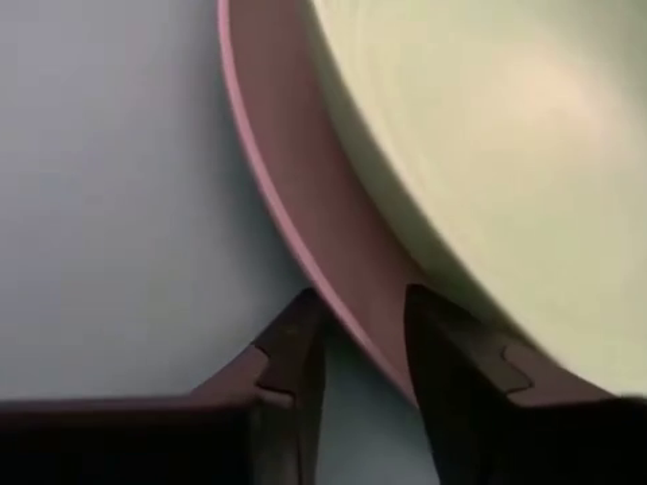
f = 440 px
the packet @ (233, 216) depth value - Not in this picture
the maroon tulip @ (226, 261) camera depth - Not in frame
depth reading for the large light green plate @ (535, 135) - 16.5cm
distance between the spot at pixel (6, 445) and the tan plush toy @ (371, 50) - No tan plush toy visible
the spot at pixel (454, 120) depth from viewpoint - 15.0cm
